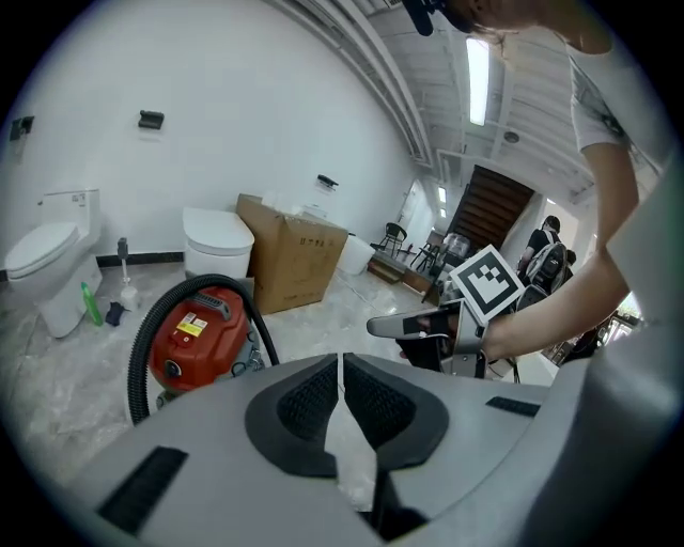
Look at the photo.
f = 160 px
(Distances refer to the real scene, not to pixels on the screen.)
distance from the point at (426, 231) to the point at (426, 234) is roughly 0.13 m
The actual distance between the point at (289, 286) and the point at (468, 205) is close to 4.18 m.
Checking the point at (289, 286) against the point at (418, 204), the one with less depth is the point at (289, 286).
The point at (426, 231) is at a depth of 5.78 m.
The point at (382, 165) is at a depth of 2.37 m.
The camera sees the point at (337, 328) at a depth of 1.14 m.
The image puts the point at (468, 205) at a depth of 2.97 m.
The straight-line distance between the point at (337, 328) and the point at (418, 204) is 4.86 m.
